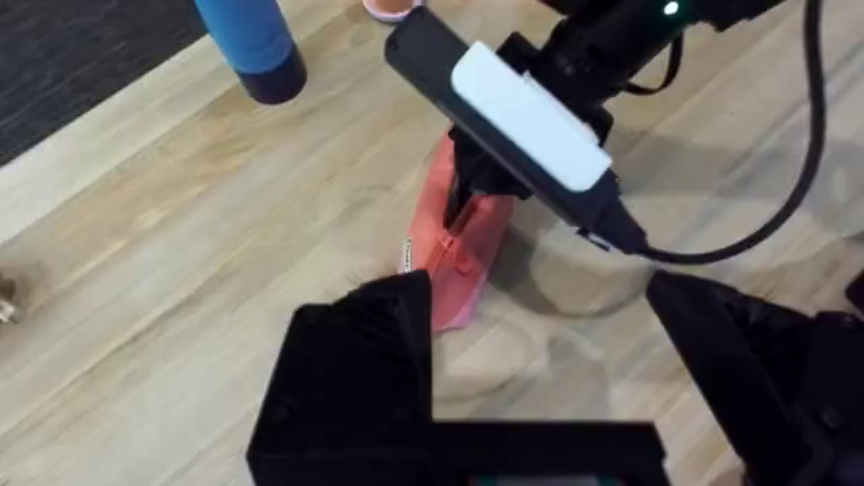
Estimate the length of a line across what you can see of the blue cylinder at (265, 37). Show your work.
Actual size ≈ 6.9 cm
Endpoints: (226, 57), (287, 27)
Size in the image = √((287 - 226)² + (57 - 27)²) = 68 px
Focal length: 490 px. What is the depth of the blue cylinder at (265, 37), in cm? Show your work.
Depth = focal length × actual size / size in the image = 490 × 6.9 / 68 = 49.7 cm
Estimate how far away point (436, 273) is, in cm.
41.3
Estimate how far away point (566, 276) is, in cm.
49.9
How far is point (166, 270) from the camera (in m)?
0.515
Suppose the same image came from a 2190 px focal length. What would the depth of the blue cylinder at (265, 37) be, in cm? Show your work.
Depth = focal length × actual size / size in the image = 2190 × 6.9 / 68 = 222.2 cm
